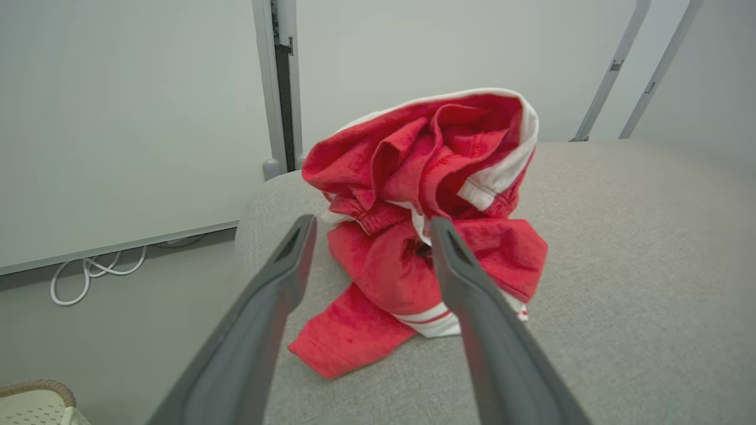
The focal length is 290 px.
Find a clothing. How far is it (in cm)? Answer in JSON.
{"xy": [425, 177], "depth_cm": 16.1}
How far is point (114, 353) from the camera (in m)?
0.53
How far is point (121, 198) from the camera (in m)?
0.59
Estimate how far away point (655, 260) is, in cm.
30.9
